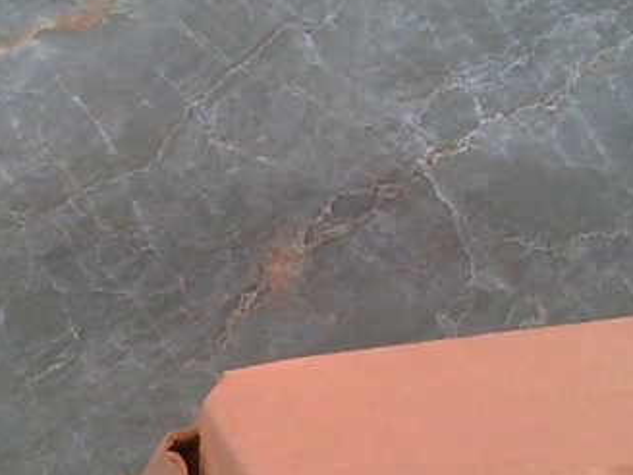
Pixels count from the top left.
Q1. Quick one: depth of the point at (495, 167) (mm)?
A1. 265 millimeters

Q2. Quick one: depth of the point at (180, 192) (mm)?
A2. 223 millimeters

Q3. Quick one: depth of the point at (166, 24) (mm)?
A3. 245 millimeters

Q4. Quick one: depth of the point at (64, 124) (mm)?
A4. 219 millimeters

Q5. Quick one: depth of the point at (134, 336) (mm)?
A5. 201 millimeters

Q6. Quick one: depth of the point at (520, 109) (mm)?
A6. 280 millimeters

